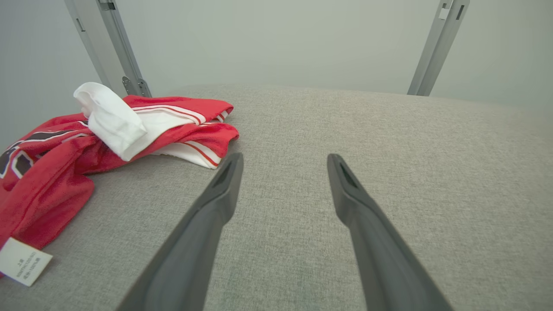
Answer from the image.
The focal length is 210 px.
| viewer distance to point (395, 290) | 5 centimeters |
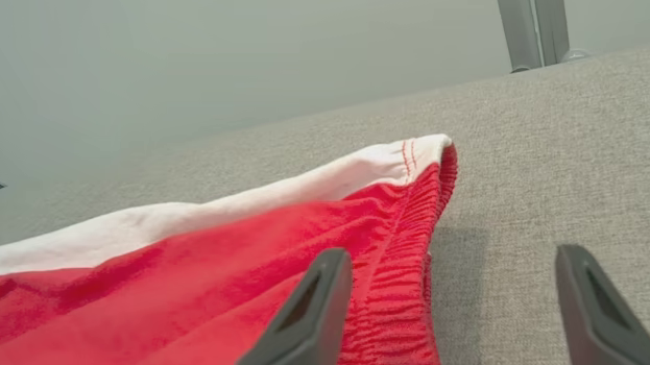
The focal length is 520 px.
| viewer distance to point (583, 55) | 58 centimeters |
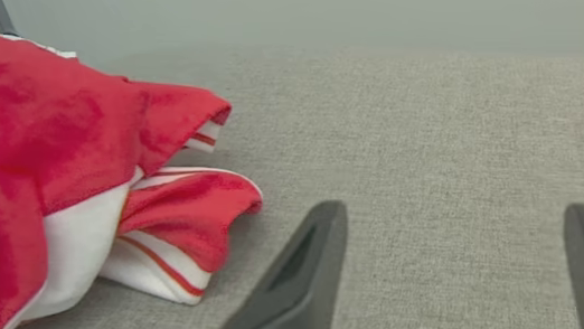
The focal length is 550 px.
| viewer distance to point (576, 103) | 30 centimeters |
